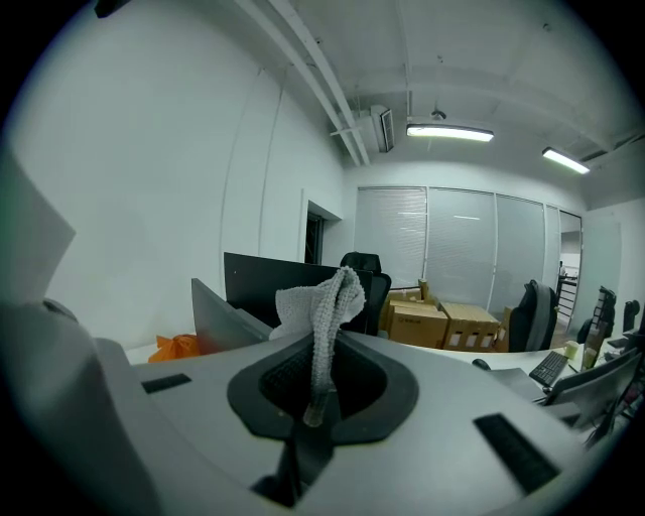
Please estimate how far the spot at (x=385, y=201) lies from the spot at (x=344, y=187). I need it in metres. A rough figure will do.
0.78

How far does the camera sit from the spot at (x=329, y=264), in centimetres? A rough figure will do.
277

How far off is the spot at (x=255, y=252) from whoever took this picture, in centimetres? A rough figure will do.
107

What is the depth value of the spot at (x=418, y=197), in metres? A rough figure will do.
2.14

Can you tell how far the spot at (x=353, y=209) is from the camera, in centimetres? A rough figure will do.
257

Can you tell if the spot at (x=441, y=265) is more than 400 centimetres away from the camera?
Nope

